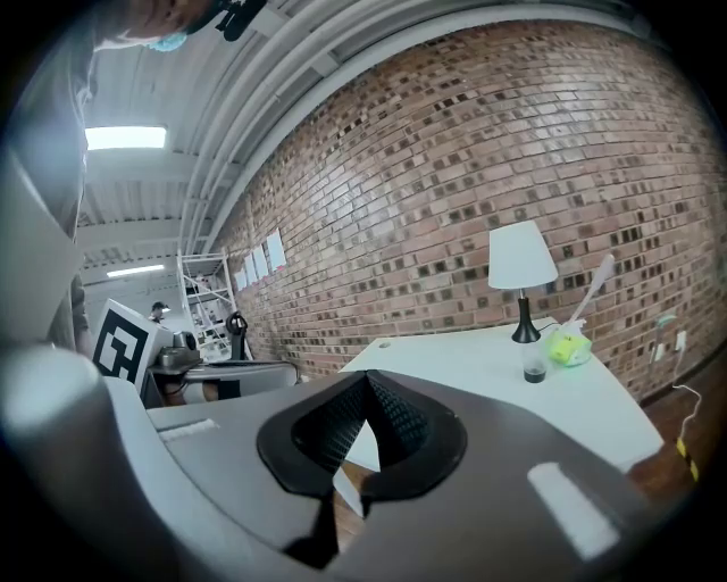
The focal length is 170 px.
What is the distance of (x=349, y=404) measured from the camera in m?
0.078

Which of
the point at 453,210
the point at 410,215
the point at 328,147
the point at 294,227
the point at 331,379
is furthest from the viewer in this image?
the point at 294,227

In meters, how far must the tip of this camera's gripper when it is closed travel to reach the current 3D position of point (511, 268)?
0.479

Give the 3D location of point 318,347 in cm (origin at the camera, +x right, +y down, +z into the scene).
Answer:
(-33.3, 42.7, 114.4)

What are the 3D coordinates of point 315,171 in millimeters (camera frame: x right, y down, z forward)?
(-318, -722, 931)

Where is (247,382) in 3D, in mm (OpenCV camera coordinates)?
(-101, 82, 117)

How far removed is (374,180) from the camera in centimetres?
75.3

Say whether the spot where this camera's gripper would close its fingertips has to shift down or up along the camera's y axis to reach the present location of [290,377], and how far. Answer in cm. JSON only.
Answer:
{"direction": "down", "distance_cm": 3.4}

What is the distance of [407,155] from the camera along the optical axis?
2.141 ft

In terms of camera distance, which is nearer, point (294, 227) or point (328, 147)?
point (328, 147)

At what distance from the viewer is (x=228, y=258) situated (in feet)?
6.130

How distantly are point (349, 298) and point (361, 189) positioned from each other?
578 mm

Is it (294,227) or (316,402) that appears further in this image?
(294,227)

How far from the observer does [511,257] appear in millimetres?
368

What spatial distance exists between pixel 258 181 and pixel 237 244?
2.512 ft

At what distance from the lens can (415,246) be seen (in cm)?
71.2

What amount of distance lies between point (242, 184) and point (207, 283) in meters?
1.574

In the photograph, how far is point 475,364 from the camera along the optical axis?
41.1 centimetres

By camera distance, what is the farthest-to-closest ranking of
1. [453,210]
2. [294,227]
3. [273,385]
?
[294,227] → [453,210] → [273,385]

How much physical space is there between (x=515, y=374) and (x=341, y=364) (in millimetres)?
957

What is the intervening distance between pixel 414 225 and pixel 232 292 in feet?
7.450

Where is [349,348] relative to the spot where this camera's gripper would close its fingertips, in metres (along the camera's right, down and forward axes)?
(-0.094, 0.320, 0.889)

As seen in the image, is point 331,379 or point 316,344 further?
point 316,344

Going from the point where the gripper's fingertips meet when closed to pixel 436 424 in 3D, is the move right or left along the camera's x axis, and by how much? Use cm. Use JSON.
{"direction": "right", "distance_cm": 3.1}

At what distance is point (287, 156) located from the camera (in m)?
1.045

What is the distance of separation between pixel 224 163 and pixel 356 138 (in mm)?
1433

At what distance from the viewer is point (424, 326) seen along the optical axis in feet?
2.443
